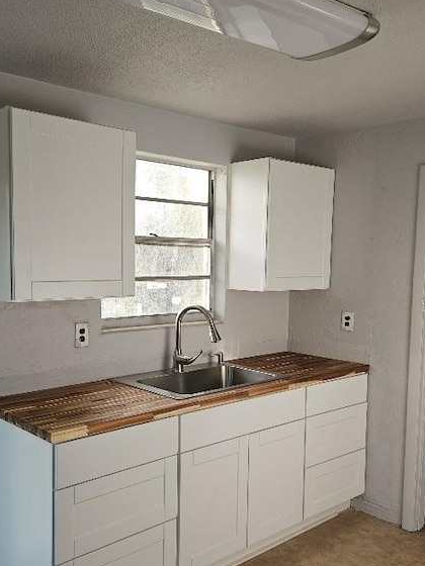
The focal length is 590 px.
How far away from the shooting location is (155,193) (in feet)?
10.8

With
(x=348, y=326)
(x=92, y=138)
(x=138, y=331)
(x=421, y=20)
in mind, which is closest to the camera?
(x=421, y=20)

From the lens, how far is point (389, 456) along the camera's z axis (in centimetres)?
352

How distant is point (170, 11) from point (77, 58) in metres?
0.79

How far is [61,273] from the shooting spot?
96.2 inches

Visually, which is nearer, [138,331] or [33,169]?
[33,169]

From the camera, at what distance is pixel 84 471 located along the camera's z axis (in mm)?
2199

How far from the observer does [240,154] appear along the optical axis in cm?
360

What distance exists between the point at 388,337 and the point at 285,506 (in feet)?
3.76

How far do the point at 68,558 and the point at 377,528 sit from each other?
1978 millimetres

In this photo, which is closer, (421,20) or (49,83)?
(421,20)

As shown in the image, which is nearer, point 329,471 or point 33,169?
point 33,169

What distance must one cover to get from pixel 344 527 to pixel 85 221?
7.54 feet

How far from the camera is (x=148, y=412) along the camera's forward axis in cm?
240

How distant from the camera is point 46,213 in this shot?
238 cm

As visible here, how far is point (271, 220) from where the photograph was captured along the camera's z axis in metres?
3.38

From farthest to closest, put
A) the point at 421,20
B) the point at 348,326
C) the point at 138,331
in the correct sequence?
1. the point at 348,326
2. the point at 138,331
3. the point at 421,20

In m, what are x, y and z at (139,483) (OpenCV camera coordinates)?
(-0.30, 0.82, 2.39)

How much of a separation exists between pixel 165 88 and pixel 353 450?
2280 millimetres

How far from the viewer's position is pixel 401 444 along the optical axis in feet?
11.4

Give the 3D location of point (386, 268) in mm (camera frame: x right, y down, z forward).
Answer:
(1004, -83, 3513)

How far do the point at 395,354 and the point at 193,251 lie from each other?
1.31 m

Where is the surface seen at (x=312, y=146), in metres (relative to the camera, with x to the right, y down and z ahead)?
(0.64, -0.88, 3.89)
